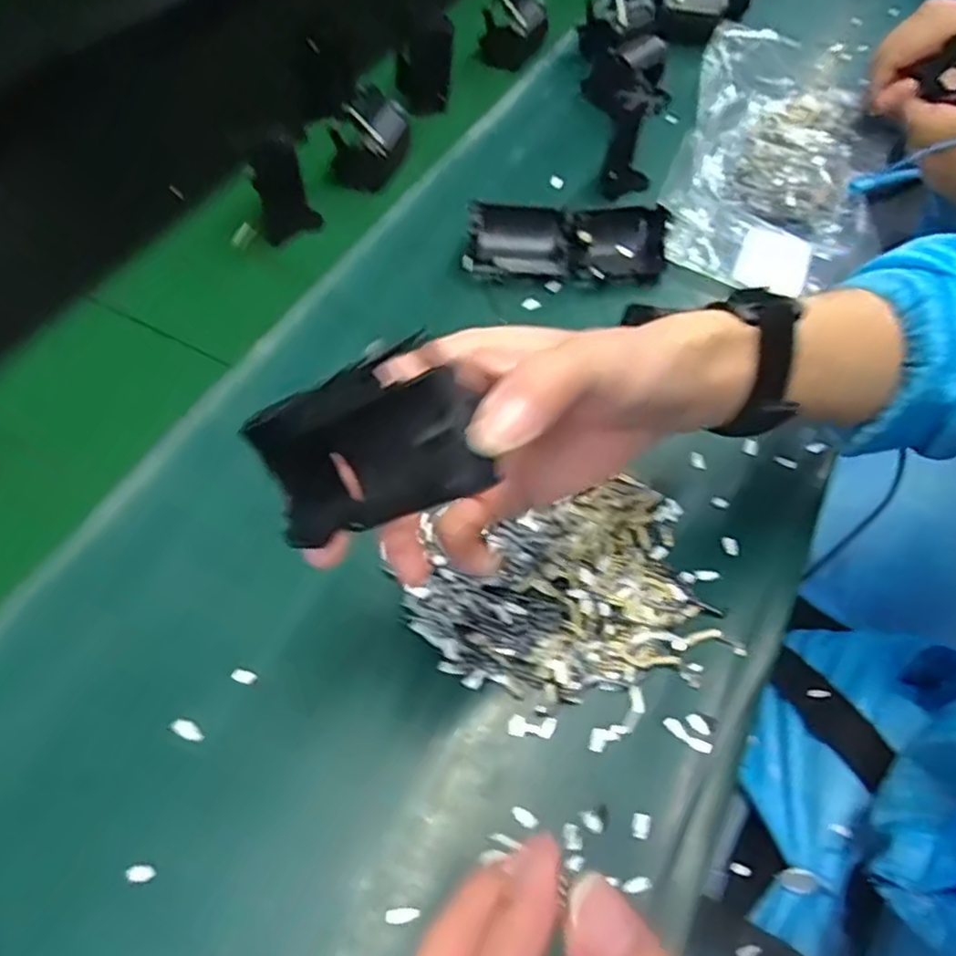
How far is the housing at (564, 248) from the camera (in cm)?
51.0
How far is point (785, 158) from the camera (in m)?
0.567
